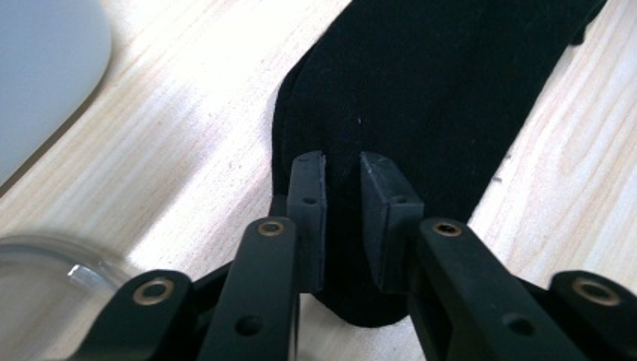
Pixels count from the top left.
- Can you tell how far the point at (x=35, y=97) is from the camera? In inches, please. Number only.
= 3.8
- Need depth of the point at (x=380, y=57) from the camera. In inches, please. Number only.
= 4.7
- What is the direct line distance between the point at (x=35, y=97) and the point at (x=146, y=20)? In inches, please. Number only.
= 2.0
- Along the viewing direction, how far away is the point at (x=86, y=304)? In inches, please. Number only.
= 4.0
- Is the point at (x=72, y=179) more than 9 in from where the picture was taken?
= no
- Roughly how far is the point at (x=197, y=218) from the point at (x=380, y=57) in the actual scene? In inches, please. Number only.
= 3.4
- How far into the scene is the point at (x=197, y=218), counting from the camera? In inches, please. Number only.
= 4.4
